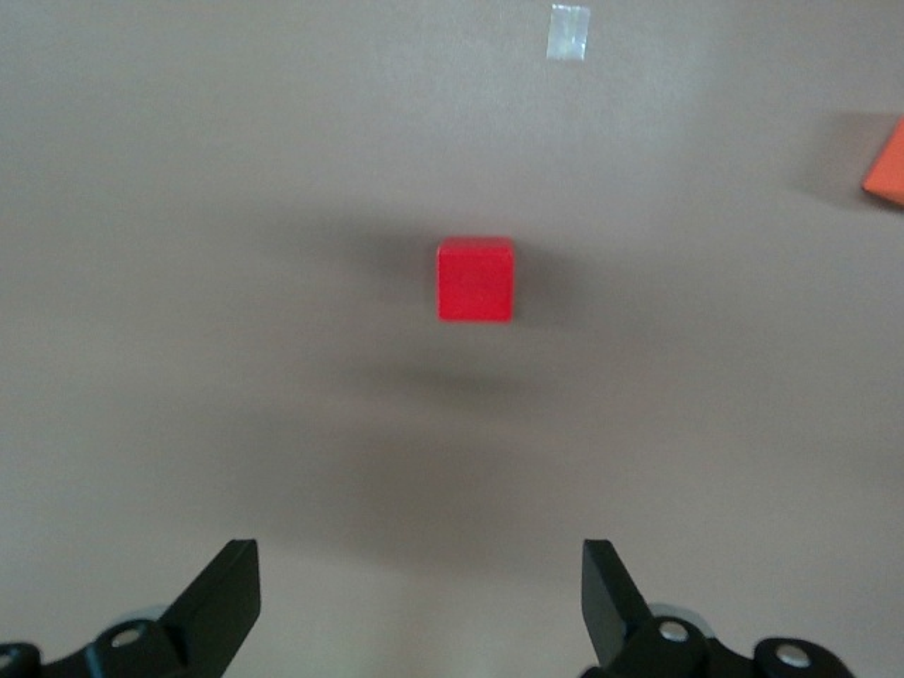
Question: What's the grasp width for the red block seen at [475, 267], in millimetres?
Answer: about 49 mm

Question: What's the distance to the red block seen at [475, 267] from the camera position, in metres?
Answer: about 0.351 m

